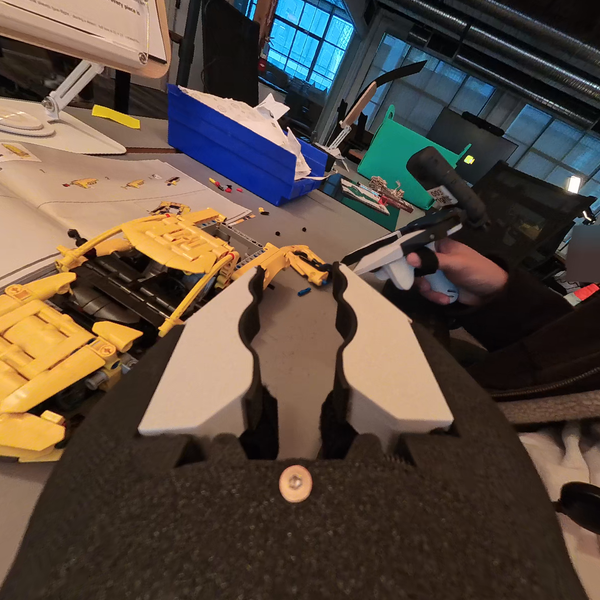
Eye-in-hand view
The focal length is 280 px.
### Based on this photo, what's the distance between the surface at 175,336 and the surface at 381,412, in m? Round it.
Around 0.06 m.

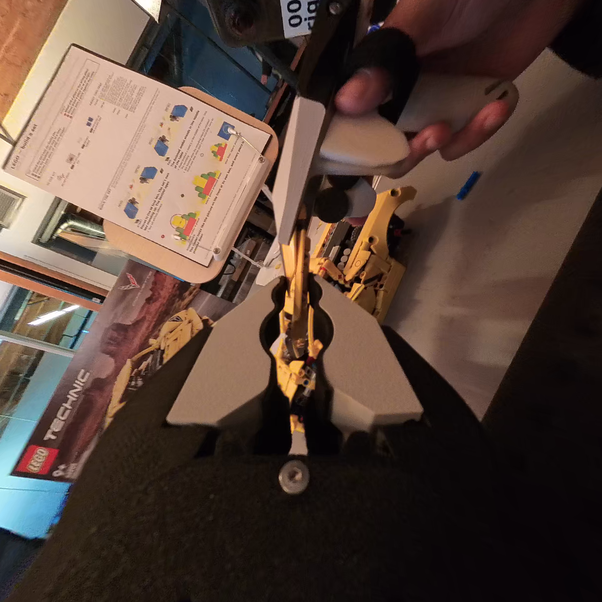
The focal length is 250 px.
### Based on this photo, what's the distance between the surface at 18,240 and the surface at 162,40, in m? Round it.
Around 3.11 m.

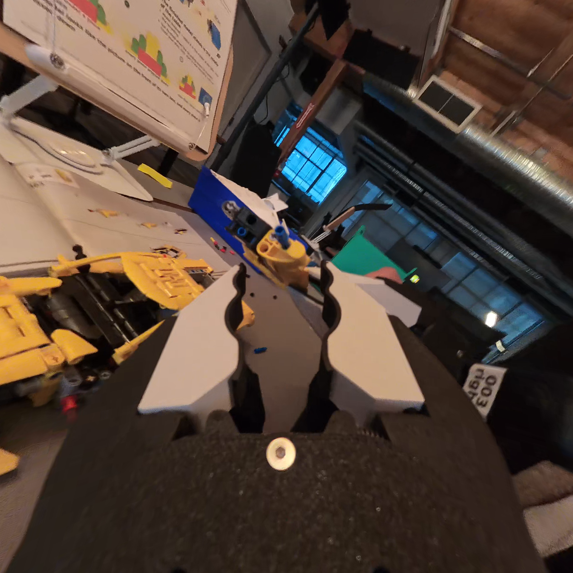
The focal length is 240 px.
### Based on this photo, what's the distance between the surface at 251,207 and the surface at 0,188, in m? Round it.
Around 0.44 m.

